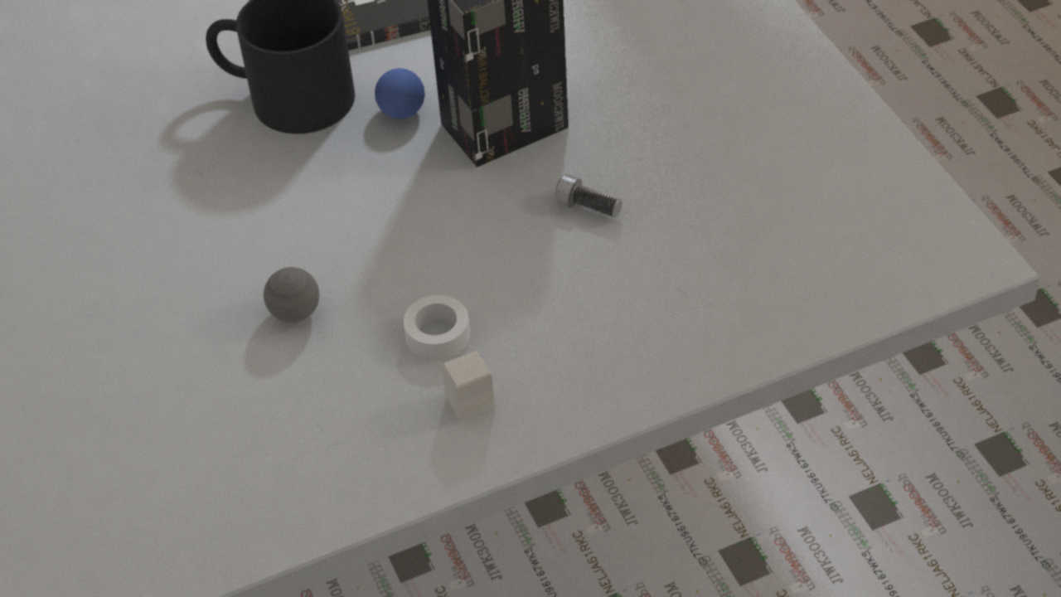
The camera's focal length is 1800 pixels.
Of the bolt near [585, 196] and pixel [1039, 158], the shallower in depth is the bolt near [585, 196].
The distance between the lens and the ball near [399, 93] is 1.51 m.
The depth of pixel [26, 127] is 1.56 m.
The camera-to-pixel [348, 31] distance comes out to 1.60 m.
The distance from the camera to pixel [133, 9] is 1.66 m.
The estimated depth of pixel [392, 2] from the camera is 1.62 m.
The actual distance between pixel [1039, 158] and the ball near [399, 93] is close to 1.21 m.
